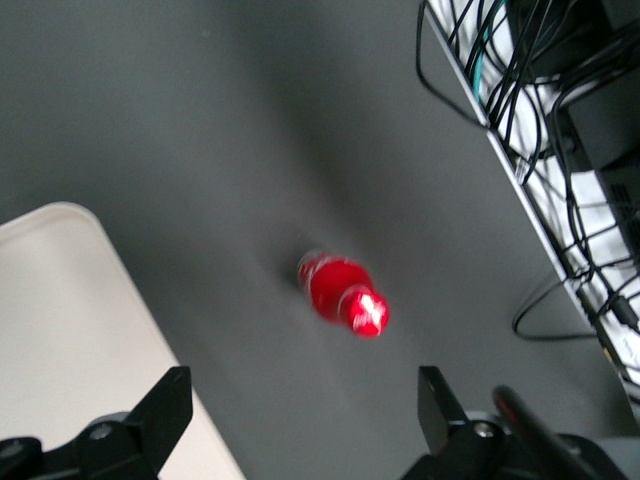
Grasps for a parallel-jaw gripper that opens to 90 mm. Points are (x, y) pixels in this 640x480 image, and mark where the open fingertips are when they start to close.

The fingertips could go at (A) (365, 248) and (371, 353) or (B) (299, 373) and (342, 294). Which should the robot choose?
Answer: A

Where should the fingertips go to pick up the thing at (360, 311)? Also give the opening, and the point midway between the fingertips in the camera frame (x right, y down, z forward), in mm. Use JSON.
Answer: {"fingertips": [[330, 336], [370, 269]], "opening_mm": 50, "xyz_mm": [17, 40, 250]}

